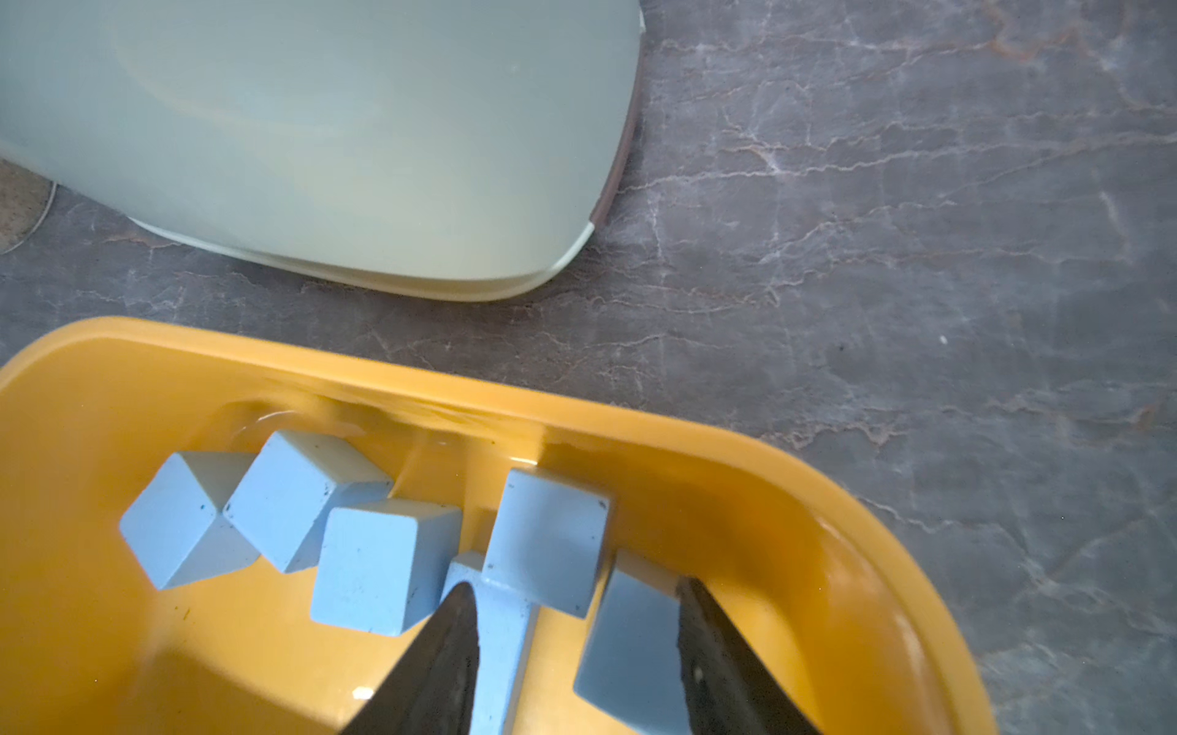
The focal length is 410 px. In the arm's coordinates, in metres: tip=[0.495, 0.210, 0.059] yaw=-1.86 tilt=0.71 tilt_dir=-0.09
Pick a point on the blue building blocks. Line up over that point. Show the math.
Blue building blocks: pixel (629, 637)
Spot straight below the gripper: (586, 585)
Error right in the image ≈ 0.010 m
Error up in the image ≈ -0.010 m
Image right, in the arm's axes = (cos(yaw), sin(yaw)) = (cos(-1.86), sin(-1.86)) = (-0.285, -0.958)
Image up, in the arm's axes = (-sin(yaw), cos(yaw)) = (0.958, -0.285)
Move = error right × image right + error up × image up = 0.010 × (-0.285, -0.958) + (-0.010) × (0.958, -0.285) = (-0.012, -0.007) m
New position = tip + move = (0.495, 0.210) + (-0.012, -0.007) = (0.483, 0.203) m
Distance to move = √((-0.012)² + (-0.007)²) = 0.014 m
Lined up before moving (within 0.02 m)? 0.014 < 0.02, so yes
